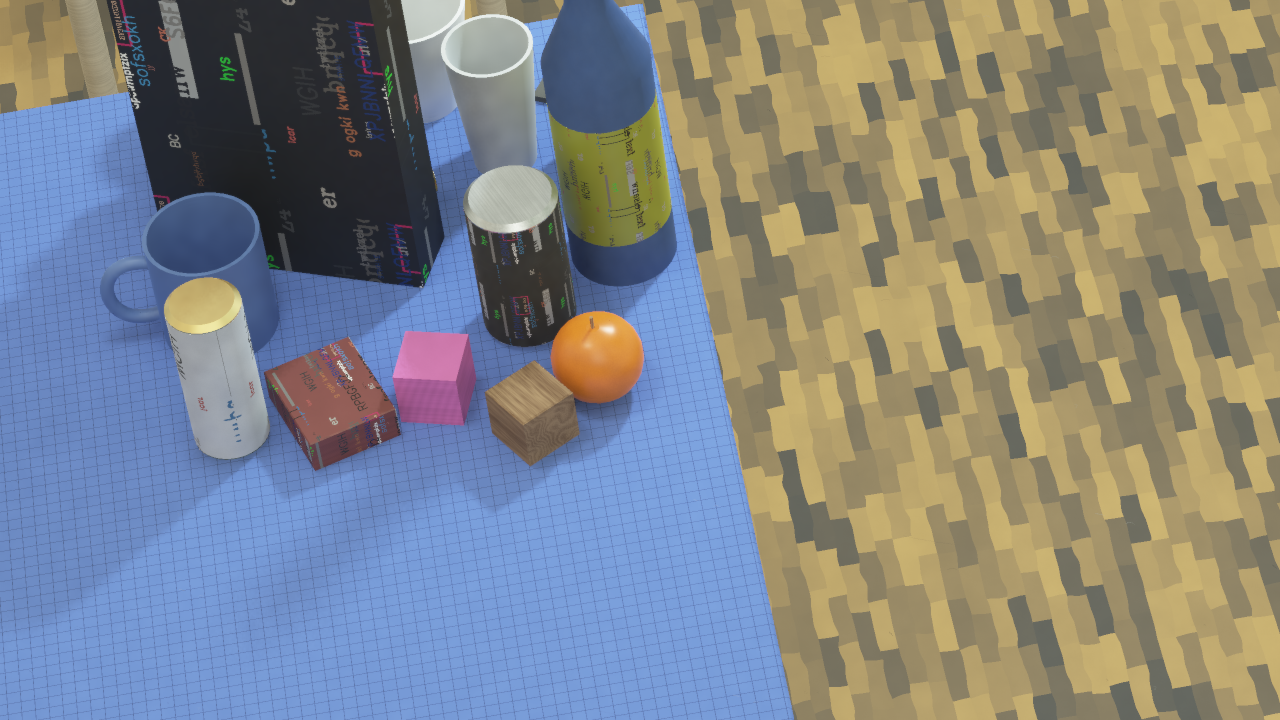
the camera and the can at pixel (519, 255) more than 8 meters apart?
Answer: No.
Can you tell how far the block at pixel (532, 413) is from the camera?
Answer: 3.48 meters.
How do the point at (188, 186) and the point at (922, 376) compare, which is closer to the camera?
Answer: The point at (188, 186).
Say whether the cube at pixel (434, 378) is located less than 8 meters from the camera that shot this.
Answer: Yes.
